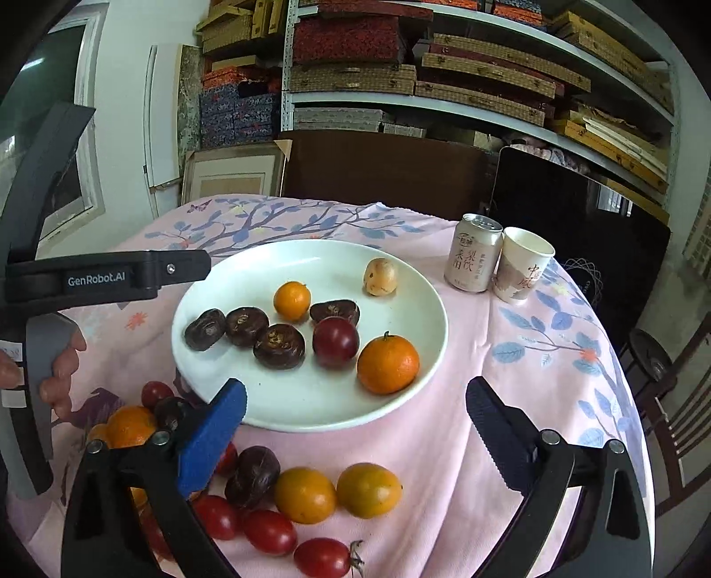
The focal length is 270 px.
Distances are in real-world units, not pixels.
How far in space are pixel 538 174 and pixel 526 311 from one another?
2.612 ft

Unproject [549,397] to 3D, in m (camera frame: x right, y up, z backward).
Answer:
(0.177, -0.087, -0.197)

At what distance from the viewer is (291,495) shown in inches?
4.72

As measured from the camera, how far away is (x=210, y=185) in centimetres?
115.8

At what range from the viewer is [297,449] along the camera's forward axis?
0.558ft

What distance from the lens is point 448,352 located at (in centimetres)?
25.3

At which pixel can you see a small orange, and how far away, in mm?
[292, 300], 250 mm

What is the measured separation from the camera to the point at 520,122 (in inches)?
29.85

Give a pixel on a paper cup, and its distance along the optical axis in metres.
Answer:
(523, 263), 0.280 metres

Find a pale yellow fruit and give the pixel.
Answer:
[380,277]

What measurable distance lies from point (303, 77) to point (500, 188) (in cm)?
93.0

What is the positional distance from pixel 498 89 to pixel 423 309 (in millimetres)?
1094

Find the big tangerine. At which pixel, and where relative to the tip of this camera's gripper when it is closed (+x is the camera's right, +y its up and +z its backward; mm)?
(388,364), offset (21, -6, -56)

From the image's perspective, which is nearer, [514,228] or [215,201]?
[514,228]

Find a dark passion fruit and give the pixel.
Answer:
(252, 476)

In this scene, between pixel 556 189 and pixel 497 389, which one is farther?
pixel 556 189

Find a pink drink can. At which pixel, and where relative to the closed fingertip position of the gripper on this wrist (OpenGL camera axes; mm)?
[473,252], offset (139, 97, -176)

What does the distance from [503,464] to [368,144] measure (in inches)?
45.00

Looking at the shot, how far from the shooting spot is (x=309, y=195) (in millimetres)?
1137

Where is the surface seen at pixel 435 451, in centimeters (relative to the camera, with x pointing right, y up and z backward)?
(5.7, -10.8, -17.2)

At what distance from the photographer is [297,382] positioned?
0.210 meters

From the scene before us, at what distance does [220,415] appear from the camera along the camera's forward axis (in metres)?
0.082

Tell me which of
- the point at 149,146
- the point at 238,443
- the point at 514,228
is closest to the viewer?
the point at 238,443
